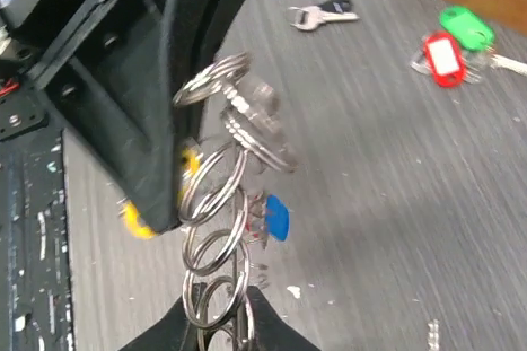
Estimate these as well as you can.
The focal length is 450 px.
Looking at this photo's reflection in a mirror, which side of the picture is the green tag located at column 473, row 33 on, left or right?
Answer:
left
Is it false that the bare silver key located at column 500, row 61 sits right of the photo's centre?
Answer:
no
